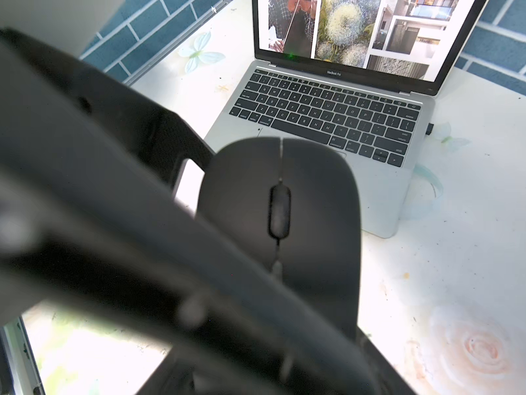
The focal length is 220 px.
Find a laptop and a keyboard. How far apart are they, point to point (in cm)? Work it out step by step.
Laptop: pixel (342, 81), depth ≈ 37.1 cm
Keyboard: pixel (364, 124), depth ≈ 33.1 cm
Difference in the image plane ≈ 8.2 cm
Depth difference = 37.1 − 33.1 = 4.0 cm
Distance = √(difference in the image plane² + depth difference²) = √(8.2² + 4.0²) = 9.1 cm
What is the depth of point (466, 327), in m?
0.226
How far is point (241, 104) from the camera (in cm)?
39.3
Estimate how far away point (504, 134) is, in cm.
29.4
